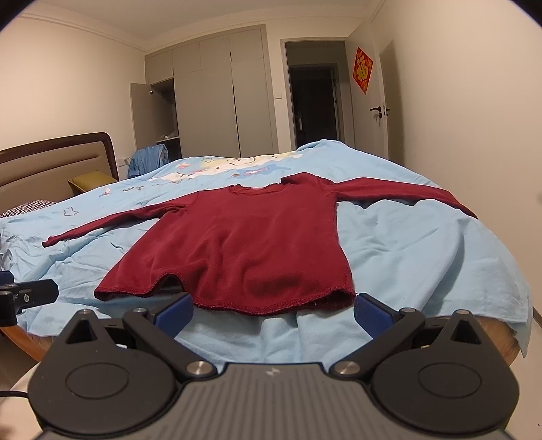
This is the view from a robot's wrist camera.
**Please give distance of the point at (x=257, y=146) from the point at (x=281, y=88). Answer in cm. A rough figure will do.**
84 cm

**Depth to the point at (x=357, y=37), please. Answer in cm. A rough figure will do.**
207 cm

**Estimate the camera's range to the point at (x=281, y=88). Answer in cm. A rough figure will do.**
279 cm

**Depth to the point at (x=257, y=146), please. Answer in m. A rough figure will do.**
3.10 m

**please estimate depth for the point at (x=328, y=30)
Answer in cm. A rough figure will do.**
241 cm

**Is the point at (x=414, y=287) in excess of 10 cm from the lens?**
Yep

